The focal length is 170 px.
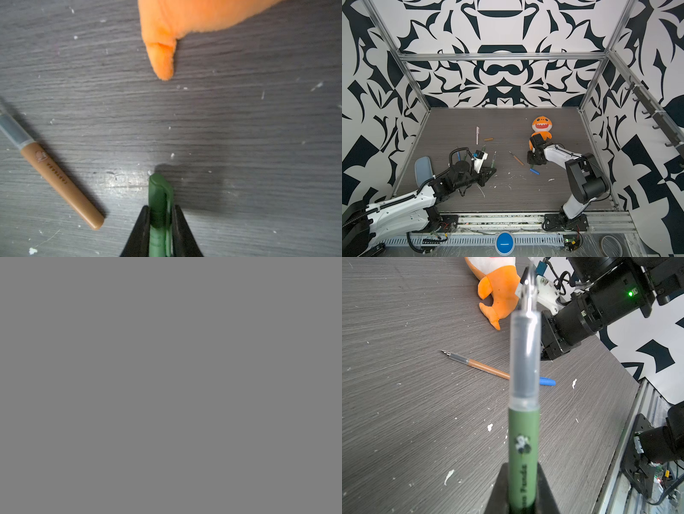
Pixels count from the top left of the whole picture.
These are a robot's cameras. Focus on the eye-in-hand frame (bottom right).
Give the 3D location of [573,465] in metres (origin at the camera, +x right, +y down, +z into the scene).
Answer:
(0.103, 0.126, 0.281)

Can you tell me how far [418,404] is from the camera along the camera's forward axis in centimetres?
22.1

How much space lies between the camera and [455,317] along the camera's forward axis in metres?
0.318

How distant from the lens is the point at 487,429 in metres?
0.244

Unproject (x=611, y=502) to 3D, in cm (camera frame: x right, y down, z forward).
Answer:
(16.7, 18.5, 28.0)

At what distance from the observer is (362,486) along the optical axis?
0.551ft

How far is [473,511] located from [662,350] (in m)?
0.666

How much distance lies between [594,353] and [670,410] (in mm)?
237

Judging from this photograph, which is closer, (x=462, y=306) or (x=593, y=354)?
(x=462, y=306)

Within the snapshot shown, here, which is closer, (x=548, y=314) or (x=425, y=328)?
(x=548, y=314)

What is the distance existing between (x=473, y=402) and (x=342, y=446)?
0.140 meters

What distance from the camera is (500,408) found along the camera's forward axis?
10.61 inches

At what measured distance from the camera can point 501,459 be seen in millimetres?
234

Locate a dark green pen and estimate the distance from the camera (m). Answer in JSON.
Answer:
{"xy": [524, 432], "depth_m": 0.058}

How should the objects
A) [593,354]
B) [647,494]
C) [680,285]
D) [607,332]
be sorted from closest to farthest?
[680,285], [647,494], [593,354], [607,332]

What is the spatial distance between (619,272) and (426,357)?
280 millimetres

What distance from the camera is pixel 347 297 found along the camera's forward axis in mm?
246

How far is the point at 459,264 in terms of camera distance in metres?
0.405
